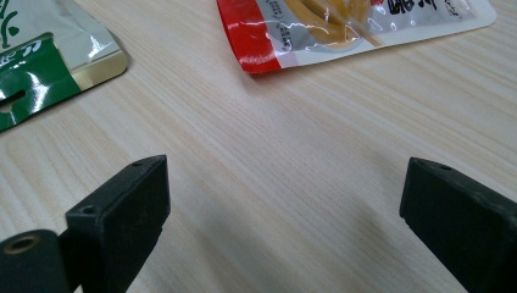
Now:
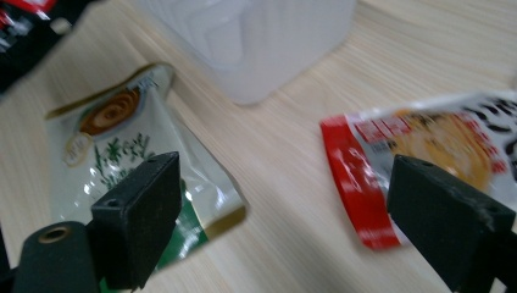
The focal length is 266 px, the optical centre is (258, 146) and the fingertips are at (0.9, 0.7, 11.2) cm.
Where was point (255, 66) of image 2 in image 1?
out of view
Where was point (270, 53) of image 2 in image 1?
out of view
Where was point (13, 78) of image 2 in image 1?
out of view
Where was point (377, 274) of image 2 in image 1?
[261, 102]
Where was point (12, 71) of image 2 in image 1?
out of view
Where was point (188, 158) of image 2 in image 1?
[57, 10]
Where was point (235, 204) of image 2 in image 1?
[114, 54]
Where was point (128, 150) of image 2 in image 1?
out of view
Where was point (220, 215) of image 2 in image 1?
[93, 62]
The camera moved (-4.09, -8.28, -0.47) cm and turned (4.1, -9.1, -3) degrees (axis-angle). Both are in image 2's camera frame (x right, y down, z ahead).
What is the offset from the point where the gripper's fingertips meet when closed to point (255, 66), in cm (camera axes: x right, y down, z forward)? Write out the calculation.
Match in image 1: out of view, so can't triangulate
Depth by eye ≈ 18.5 cm
Right of the camera = (x - centre x) * depth / focal length = (255 - 258) * 18.5 / 266 = -0.2 cm
Down from the camera = (y - centre y) * depth / focal length = (66 - 146) * 18.5 / 266 = -5.6 cm
From the fingertips = (right, down, depth) - fingertips = (-0.2, -5.6, 18.5) - (0.9, 0.7, 11.2) = (-1.1, -6.3, 7.3) cm
Between the fingers? no
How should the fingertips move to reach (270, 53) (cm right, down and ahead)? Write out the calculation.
Match in image 1: out of view, so can't triangulate
Depth by eye ≈ 18.4 cm
Right of the camera = (x - centre x) * depth / focal length = (270 - 258) * 18.4 / 266 = 0.8 cm
Down from the camera = (y - centre y) * depth / focal length = (53 - 146) * 18.4 / 266 = -6.4 cm
From the fingertips = (right, down, depth) - fingertips = (0.8, -6.4, 18.4) - (0.9, 0.7, 11.2) = (-0.1, -7.1, 7.2) cm
Between the fingers? no
